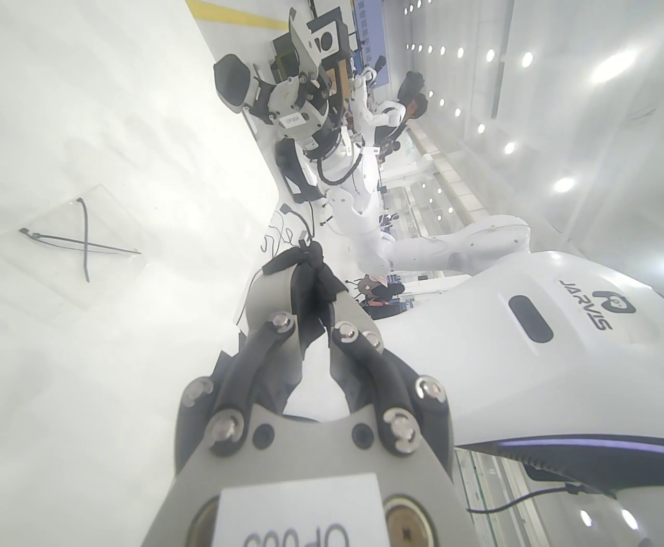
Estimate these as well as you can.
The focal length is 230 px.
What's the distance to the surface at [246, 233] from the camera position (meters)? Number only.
0.559
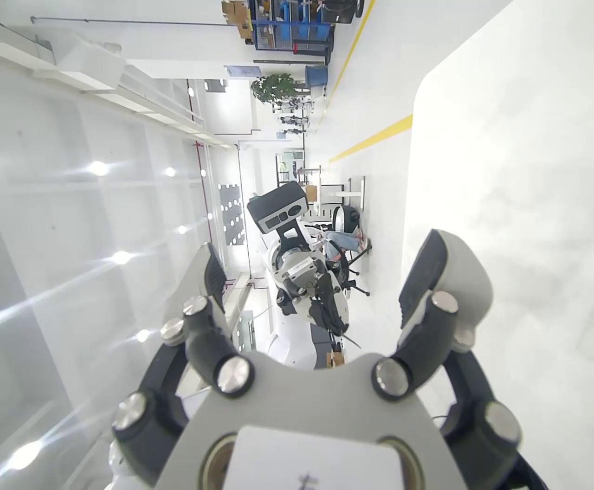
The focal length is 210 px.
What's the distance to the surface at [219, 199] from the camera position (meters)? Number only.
7.291
